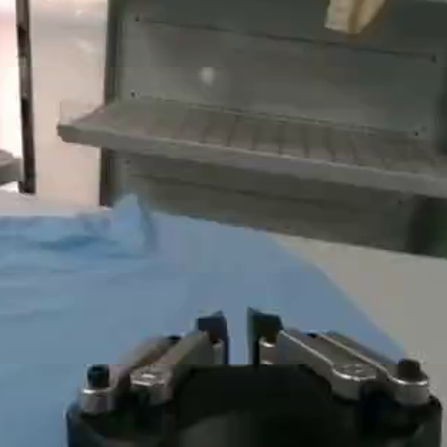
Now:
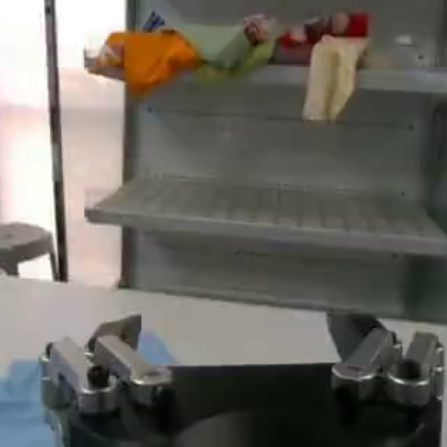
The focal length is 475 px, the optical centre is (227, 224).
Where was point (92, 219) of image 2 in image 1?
[66, 138]
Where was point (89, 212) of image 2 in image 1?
[63, 128]
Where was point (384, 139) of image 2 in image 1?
[403, 70]
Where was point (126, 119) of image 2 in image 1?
[109, 32]
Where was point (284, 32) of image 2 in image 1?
out of view
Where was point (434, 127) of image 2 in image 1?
out of view
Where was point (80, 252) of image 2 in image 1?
[52, 176]
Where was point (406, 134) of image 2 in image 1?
[427, 66]
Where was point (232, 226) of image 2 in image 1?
[230, 154]
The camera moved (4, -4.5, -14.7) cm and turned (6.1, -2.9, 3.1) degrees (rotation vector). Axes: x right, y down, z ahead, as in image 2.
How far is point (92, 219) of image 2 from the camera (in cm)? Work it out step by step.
In image 1: (66, 138)
Lens distortion: small
Without the rotation = (66, 138) rotated by (-6.1, 2.9, -3.1) degrees = (91, 198)
Shift in y = 198 - 219 = -21 px
Pixels from centre = 198 - 224 = -26 px
Depth = (focal length · move down - pixels from centre · move ahead) / shift = (475 · (-4.5) - (-26) · (-14.7)) / (-21) = (-2137.5 - 382.2) / (-21) = -2519.7 / (-21) = 120.0 cm
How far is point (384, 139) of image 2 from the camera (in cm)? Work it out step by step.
In image 1: (403, 70)
Lens distortion: small
Without the rotation = (403, 70) rotated by (-6.1, 2.9, -3.1) degrees = (418, 112)
Shift in x = 418 - 384 = 34 px
Pixels from centre = 418 - 227 = 191 px
Depth = (focal length · move right - pixels from centre · move ahead) / shift = (475 · 4 - 191 · (-14.7)) / 34 = (1900 - (-2807.7)) / 34 = 4707.7 / 34 = 138.5 cm
